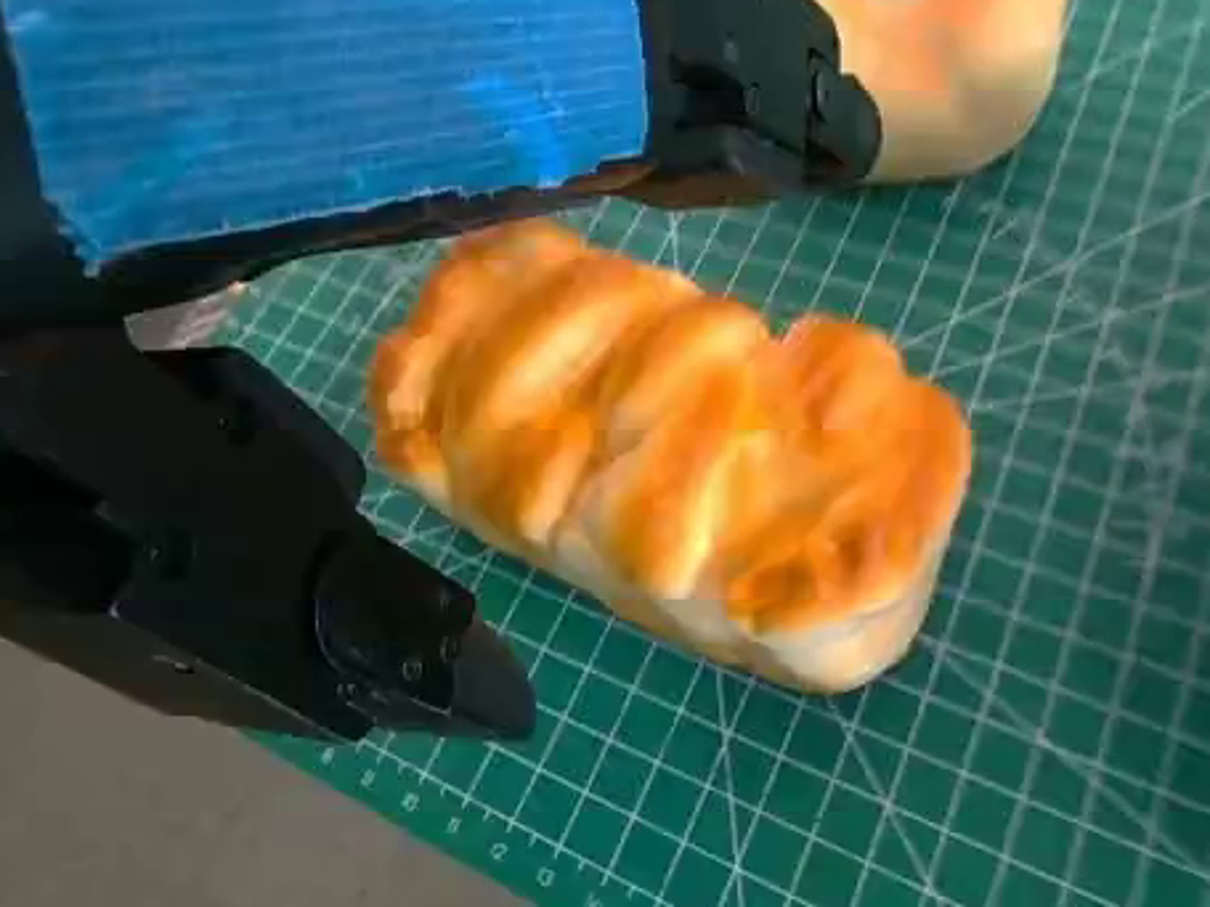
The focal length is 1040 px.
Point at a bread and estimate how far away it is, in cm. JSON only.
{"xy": [749, 489], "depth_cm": 16.6}
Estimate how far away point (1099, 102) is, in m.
0.24
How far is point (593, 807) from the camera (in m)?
0.18
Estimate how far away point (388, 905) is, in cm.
18.3
